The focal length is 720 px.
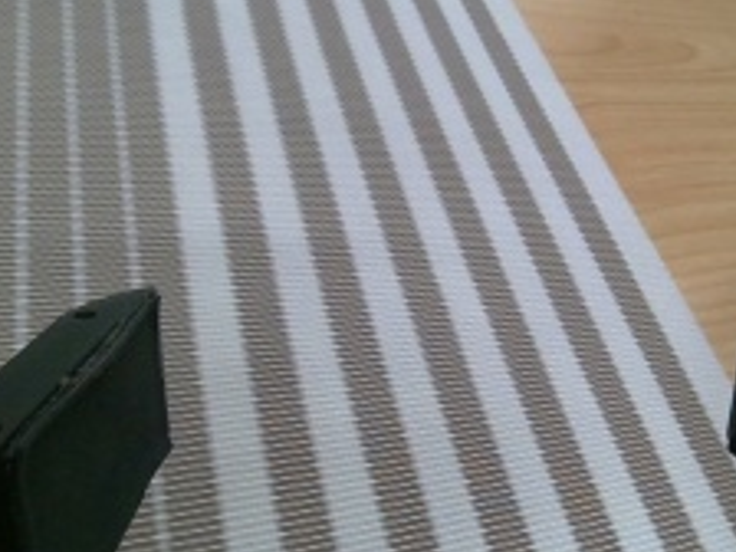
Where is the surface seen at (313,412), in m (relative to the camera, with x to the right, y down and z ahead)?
(-0.013, 0.032, 0.168)

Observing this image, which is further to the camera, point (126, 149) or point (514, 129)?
point (514, 129)

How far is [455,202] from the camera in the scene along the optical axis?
222mm

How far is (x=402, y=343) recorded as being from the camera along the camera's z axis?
18.6 cm

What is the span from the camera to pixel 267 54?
9.49 inches

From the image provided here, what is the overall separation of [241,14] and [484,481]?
17.6 cm

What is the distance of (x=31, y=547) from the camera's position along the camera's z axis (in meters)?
0.06

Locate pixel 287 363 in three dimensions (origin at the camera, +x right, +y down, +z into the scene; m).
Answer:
(-0.019, 0.021, 0.174)

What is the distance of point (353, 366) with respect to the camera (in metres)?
0.18

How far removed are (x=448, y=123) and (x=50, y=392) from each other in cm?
19.4

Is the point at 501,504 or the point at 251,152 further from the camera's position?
the point at 251,152

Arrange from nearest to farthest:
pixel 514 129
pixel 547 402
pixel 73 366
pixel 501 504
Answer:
pixel 73 366 < pixel 501 504 < pixel 547 402 < pixel 514 129

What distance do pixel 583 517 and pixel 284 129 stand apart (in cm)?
13.9

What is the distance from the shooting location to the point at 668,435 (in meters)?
0.19

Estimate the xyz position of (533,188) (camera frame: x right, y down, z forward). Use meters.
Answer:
(0.055, -0.029, 0.236)

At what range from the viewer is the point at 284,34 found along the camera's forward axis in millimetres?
249

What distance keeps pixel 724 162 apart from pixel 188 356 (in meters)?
0.22

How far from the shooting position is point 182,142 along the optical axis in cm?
20.7

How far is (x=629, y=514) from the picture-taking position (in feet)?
0.56

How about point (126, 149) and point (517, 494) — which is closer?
point (517, 494)

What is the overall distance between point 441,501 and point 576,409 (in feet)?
0.16

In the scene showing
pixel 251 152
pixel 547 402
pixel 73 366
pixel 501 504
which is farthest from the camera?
pixel 251 152

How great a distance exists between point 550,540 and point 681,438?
0.174ft
